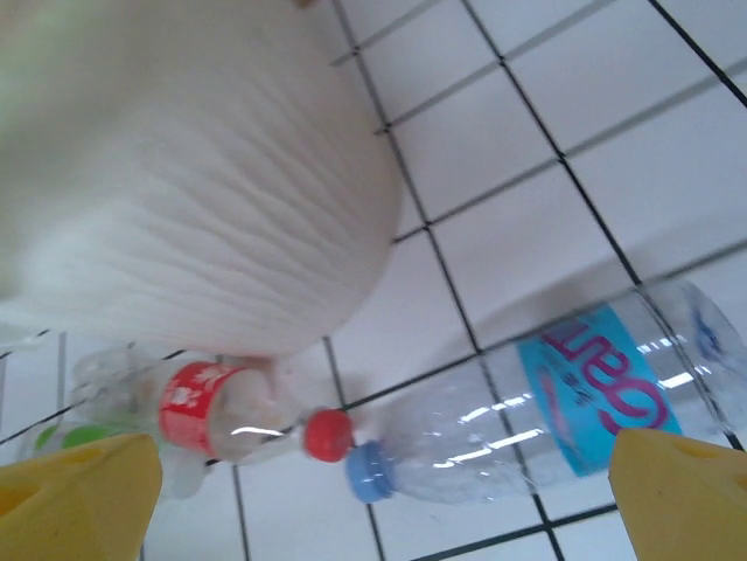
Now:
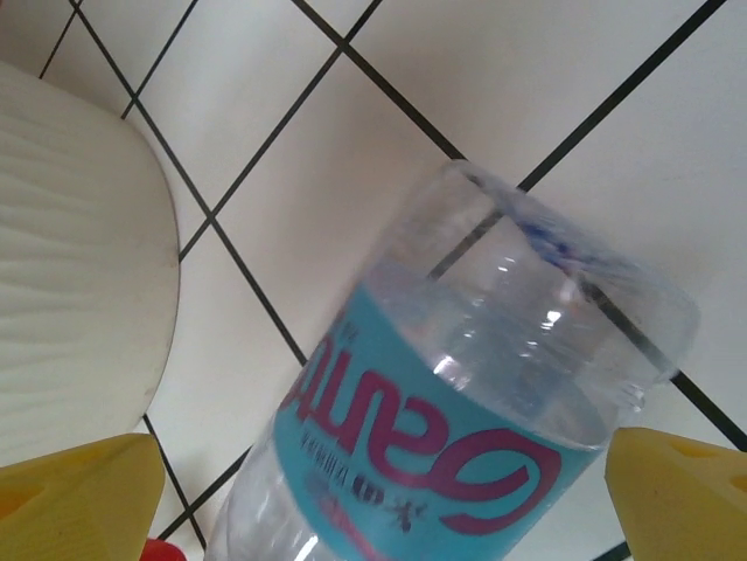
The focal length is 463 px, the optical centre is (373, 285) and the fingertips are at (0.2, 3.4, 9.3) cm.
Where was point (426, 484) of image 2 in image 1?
[602, 389]
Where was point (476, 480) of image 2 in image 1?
[625, 400]
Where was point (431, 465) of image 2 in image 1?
[609, 382]
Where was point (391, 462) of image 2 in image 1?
[590, 371]
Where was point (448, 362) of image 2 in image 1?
[645, 348]
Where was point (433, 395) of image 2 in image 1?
[629, 355]
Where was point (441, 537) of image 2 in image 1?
[592, 419]
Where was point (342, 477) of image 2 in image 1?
[558, 368]
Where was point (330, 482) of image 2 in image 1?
[551, 368]
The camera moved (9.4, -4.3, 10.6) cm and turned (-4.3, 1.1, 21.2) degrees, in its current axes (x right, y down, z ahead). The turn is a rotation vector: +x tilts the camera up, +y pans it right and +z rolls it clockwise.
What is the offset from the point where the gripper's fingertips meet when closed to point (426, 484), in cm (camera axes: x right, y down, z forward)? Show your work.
Match in image 1: (602, 389)
Lens distortion: small
With the camera's turn undone = (602, 389) rotated by (4.3, -1.1, -21.2) degrees = (605, 267)
Disparity in y = 267 - 484 = -217 px
Pixels from centre = 267 - 285 = -18 px
Depth = (focal length × move down - pixels from centre × move ahead) / disparity = (463 × (-4.3) - (-18) × 10.6) / (-217) = (-1990.9 - (-190.8)) / (-217) = -1800.1 / (-217) = 8.3 cm
Right of the camera = (x - centre x) × depth / focal length = (426 - 373) × 8.3 / 463 = 1.0 cm
Down from the camera = (y - centre y) × depth / focal length = (484 - 285) × 8.3 / 463 = 3.6 cm
Offset = (right, down, depth) - fingertips = (1.0, 3.6, 8.3) - (0.2, 3.4, 9.3) = (0.8, 0.2, -1.0) cm
If I closed now, would that point be between the fingertips? yes
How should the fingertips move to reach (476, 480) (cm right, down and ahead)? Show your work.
Match in image 1: (625, 400)
Lens distortion: small
With the camera's turn undone = (625, 400) rotated by (4.3, -1.1, -21.2) degrees = (630, 269)
Disparity in y = 269 - 480 = -211 px
Pixels from centre = 269 - 285 = -16 px
Depth = (focal length × move down - pixels from centre × move ahead) / disparity = (463 × (-4.3) - (-16) × 10.6) / (-211) = (-1990.9 - (-169.6)) / (-211) = -1821.3 / (-211) = 8.6 cm
Right of the camera = (x - centre x) × depth / focal length = (476 - 373) × 8.6 / 463 = 1.9 cm
Down from the camera = (y - centre y) × depth / focal length = (480 - 285) × 8.6 / 463 = 3.6 cm
Offset = (right, down, depth) - fingertips = (1.9, 3.6, 8.6) - (0.2, 3.4, 9.3) = (1.7, 0.2, -0.7) cm
If I closed now, would that point be between the fingertips? yes
